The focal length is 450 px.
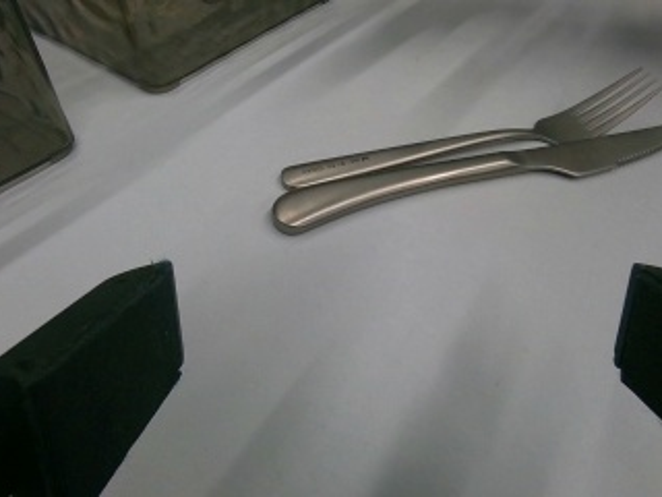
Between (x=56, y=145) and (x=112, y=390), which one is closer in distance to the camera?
(x=112, y=390)

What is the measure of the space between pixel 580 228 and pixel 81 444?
190 mm

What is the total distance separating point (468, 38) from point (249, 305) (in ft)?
0.741

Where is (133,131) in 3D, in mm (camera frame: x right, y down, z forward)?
(-86, -51, 200)

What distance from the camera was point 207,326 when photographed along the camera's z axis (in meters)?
0.147

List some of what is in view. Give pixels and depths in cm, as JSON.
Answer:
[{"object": "steel knife", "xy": [478, 174], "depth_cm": 19.5}]

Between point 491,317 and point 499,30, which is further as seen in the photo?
point 499,30

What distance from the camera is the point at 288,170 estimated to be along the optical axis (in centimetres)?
18.9

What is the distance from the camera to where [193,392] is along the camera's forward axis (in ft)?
0.440

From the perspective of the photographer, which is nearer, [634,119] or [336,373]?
[336,373]

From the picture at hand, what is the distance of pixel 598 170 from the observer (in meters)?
0.205

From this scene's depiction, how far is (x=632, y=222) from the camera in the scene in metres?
0.190

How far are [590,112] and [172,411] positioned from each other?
24.6 cm

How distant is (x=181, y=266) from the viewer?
0.525 ft

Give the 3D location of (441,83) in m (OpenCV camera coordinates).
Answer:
(0.061, -0.090, 0.242)

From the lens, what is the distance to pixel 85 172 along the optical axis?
18.4 centimetres

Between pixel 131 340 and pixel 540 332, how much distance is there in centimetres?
13.5

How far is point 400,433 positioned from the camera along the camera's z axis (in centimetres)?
13.1
